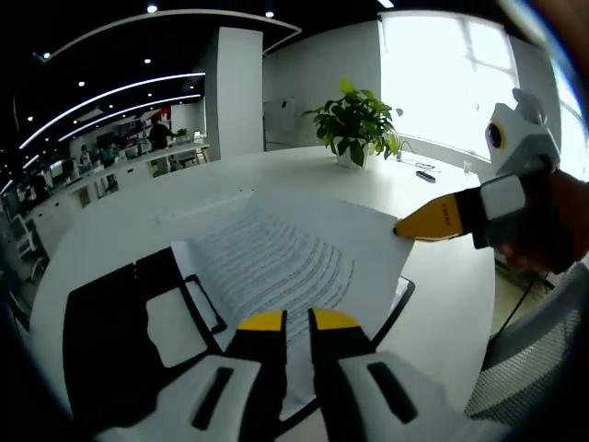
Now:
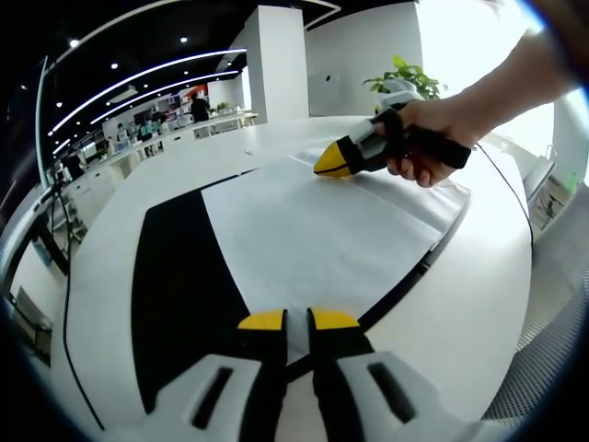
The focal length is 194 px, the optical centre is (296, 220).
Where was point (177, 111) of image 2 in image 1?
[139, 135]
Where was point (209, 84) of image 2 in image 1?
[172, 107]
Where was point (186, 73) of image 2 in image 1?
[150, 95]
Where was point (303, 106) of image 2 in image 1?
[257, 134]
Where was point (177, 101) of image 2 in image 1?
[138, 126]
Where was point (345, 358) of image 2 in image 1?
on the gripper
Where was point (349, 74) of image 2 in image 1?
[305, 99]
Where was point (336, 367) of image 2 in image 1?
on the gripper
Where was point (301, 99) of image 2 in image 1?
[255, 128]
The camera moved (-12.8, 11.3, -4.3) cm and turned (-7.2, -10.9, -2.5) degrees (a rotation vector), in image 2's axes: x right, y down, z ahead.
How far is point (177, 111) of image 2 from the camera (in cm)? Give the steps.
In image 1: (139, 135)
Lens distortion: too large to triangulate
Estimated depth ≈ 356.4 cm
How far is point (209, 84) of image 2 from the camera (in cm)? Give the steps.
In image 1: (172, 107)
Lens distortion: too large to triangulate
Estimated depth ≈ 476.2 cm
